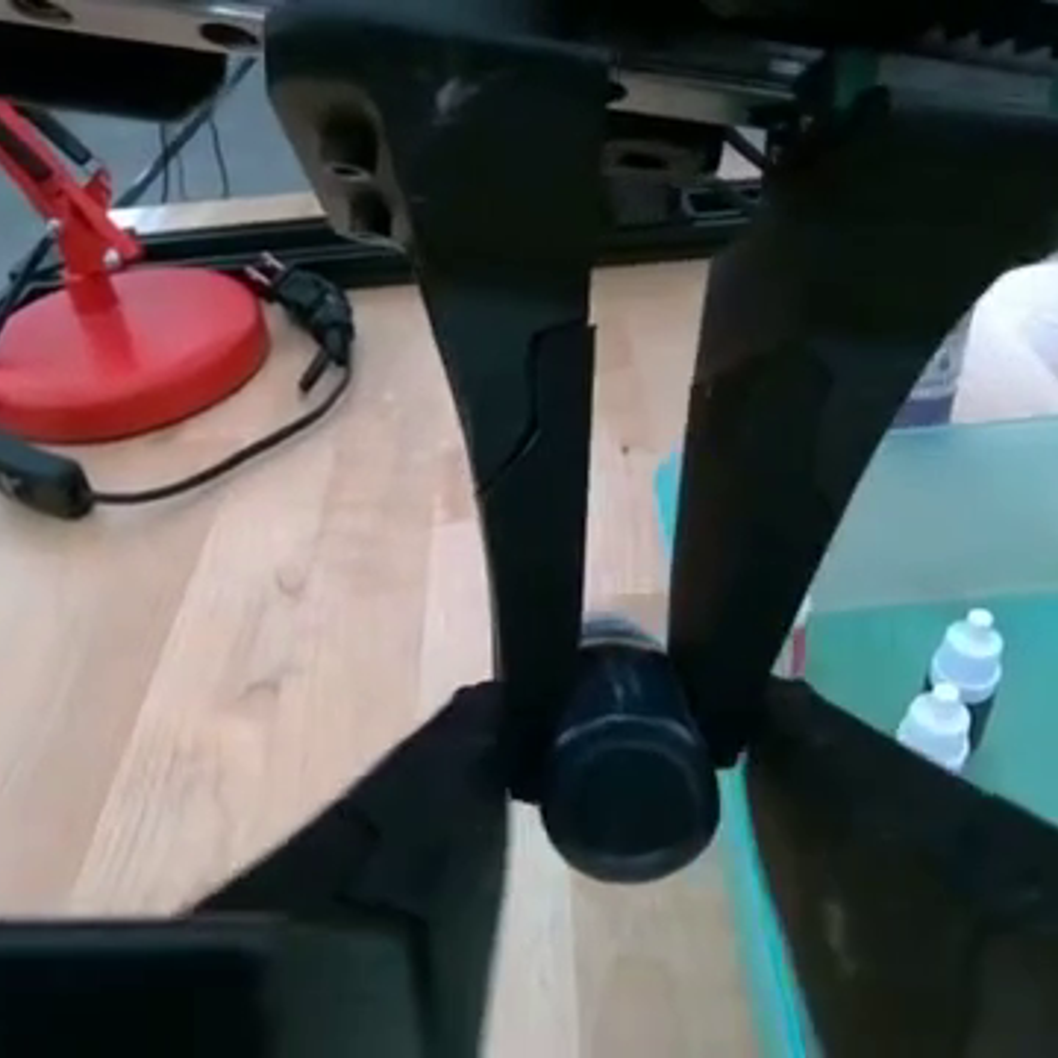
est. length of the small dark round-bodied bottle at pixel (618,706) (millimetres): 29
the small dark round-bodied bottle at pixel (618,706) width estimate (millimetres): 17
